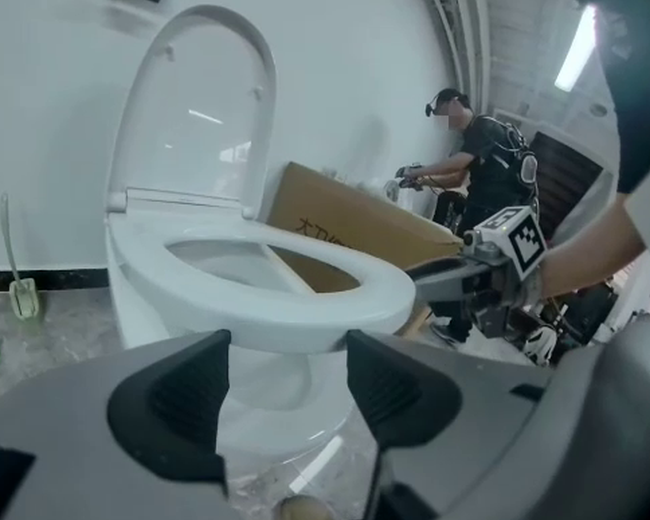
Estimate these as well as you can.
Depth to point (x=203, y=100), please. A rough figure will do. Answer in a sentence. The z-distance from the camera to point (x=203, y=100) is 0.33 m.
Depth of point (x=402, y=246) from the viewer? A rough figure will do. Answer in a sentence. The camera sees point (x=402, y=246) at a depth of 0.65 m.
Point (x=431, y=239) from point (x=402, y=246), distance? A rough figure will do. Tell me briefly. Straight-line distance, point (x=431, y=239) to point (x=402, y=246): 0.09 m.
From the camera's viewpoint, is point (x=347, y=61) closer in than point (x=431, y=239)? True or false? false
How far away does point (x=327, y=106) sit from the point where this was shot? A rough figure will do. Answer in a sentence. The depth at point (x=327, y=106) is 0.88 m.
If I'm looking through this camera, how far away is point (x=382, y=176)? A rough figure will do. Answer in a sentence. The depth of point (x=382, y=176) is 1.74 m.
Please tell me the depth of point (x=306, y=105) as seen from the camera. A rough figure will do. Answer in a sentence. The camera sees point (x=306, y=105) at a depth of 0.79 m.
